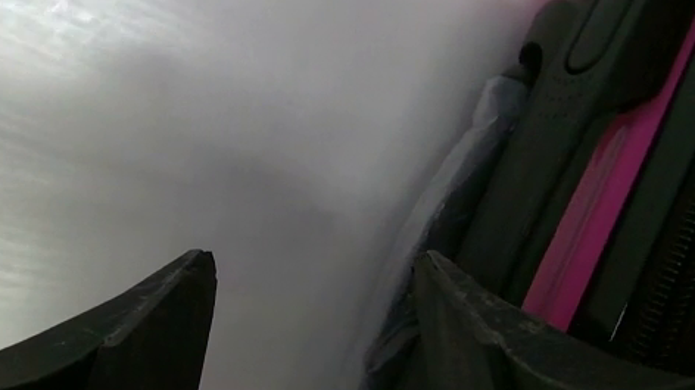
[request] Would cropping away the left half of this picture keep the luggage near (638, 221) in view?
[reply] yes
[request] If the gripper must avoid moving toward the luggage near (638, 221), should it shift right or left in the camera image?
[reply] left
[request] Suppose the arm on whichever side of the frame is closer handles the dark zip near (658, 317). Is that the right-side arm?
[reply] yes
